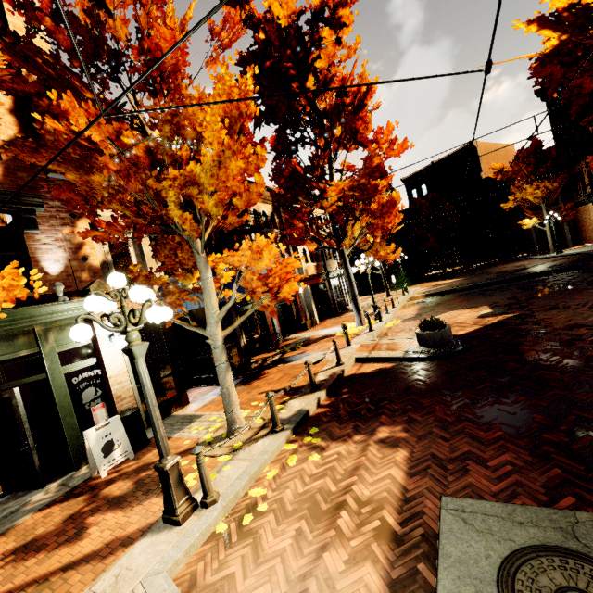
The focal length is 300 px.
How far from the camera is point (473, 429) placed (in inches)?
193

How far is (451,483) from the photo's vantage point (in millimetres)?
3900

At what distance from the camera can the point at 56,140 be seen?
520 centimetres

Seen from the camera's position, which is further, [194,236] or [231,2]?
[231,2]

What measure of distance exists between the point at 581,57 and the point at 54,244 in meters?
17.1

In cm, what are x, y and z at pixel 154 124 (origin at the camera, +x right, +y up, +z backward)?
(-261, 316, -545)

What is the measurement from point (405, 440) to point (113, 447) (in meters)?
6.09

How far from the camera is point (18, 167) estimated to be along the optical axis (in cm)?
686

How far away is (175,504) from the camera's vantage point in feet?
13.9

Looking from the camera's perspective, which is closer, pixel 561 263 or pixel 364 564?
pixel 364 564

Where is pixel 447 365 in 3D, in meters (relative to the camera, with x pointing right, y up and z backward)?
(3.98, -1.83, -7.84)

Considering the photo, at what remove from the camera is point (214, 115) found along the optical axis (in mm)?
5785

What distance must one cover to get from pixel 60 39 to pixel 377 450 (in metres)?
9.13

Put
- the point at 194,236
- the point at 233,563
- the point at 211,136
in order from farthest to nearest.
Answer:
the point at 194,236
the point at 211,136
the point at 233,563

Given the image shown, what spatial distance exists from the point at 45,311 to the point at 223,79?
619 centimetres

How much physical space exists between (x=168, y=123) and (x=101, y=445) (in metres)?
6.69

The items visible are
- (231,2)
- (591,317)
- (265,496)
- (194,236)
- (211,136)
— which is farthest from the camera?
(231,2)

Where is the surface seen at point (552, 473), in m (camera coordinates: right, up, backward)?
(3.16, -2.18, -3.66)

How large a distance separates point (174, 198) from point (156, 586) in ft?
18.4

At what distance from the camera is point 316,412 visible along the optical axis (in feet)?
23.0

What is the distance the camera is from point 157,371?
9070 millimetres

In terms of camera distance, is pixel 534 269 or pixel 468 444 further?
pixel 534 269

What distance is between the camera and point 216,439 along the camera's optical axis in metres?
6.58
